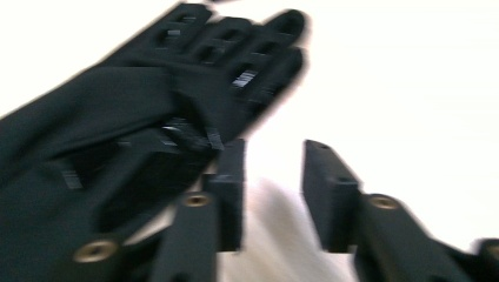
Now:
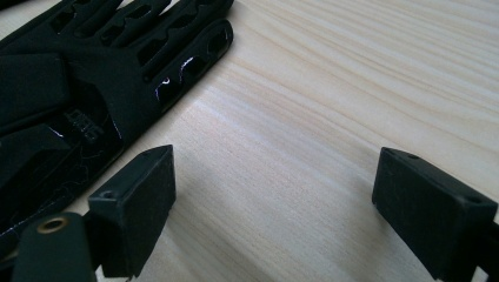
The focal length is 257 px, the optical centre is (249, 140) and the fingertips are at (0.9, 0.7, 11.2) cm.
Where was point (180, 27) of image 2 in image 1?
[262, 53]
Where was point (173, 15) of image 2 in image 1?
[256, 41]
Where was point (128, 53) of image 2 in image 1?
[220, 72]
